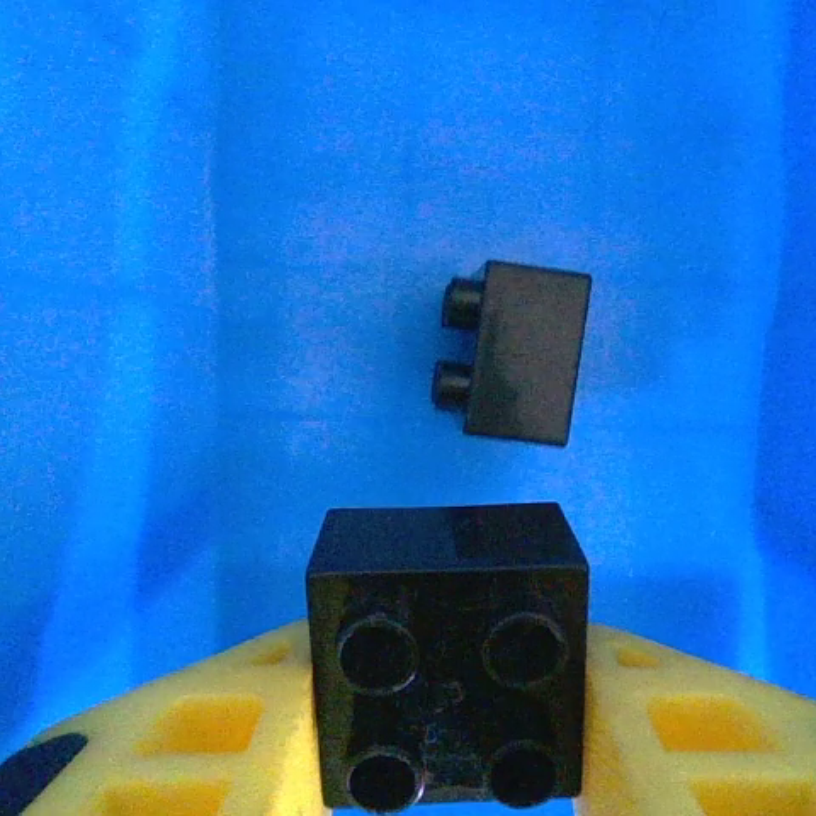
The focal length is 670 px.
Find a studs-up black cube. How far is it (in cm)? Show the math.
Position in the image: (449, 611)
Edge pixels: (312, 663), (584, 653)
Apparent size = sqrt((584 - 312)**2 + (663 - 653)**2) = 272 px
True size ~ 3.1 cm
Distance from the camera = focal length * true size / apparent size = 670 * 3.1 / 272 = 7.6 cm
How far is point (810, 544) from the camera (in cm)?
14.6
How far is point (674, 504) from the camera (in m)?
0.15
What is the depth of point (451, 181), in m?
0.15
